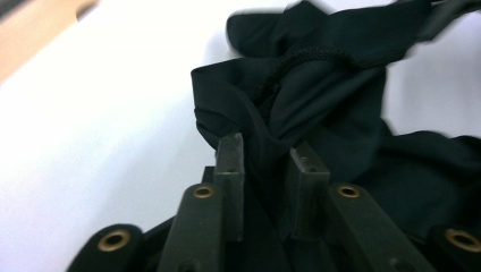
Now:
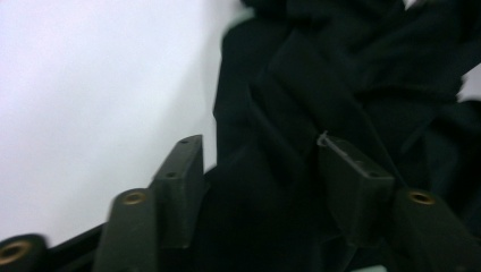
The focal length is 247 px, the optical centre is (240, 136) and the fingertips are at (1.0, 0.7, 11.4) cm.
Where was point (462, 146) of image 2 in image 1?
[461, 181]
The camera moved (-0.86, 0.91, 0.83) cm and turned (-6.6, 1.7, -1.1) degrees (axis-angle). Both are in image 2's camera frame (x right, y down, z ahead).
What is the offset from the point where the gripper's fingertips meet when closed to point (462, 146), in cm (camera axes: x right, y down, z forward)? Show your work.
In image 1: (461, 181)
Lens distortion: small
Corrected for the turn = (461, 181) rotated by (6.6, -1.7, 1.1) degrees = (444, 155)
Parallax in x = 444 − 462 = -18 px
Pixels from centre = 444 − 240 = 204 px
Depth = (focal length × move right − pixels from centre × move ahead) ÷ parallax = (247 × (-0.86) − 204 × 0.83) ÷ (-18) = (-212.42 − 169.32) ÷ (-18) = -381.74 ÷ (-18) = 21.2 cm
Right of the camera ≈ 19.2 cm
Down from the camera ≈ 0.9 cm
From the fingertips = (right, down, depth) − fingertips = (19.2, 0.9, 21.2) − (1.0, 0.7, 11.4) = (18.2, 0.2, 9.8) cm
Is that point where the fingertips would close? no
